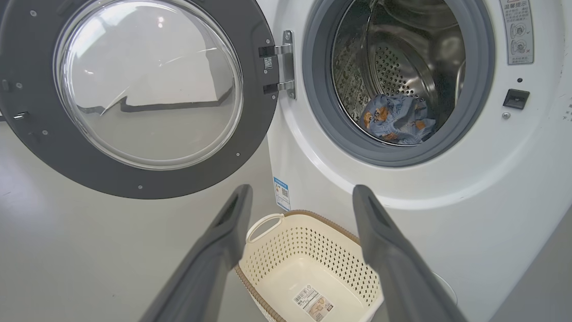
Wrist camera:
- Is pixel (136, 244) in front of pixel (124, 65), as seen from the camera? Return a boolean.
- False
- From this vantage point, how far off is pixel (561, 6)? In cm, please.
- Pixel (561, 6) sits about 20.4 centimeters away.
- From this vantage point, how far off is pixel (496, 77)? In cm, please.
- Close to 27.8 centimeters.
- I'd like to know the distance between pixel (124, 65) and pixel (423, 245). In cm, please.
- My estimate is 55.8 centimeters.
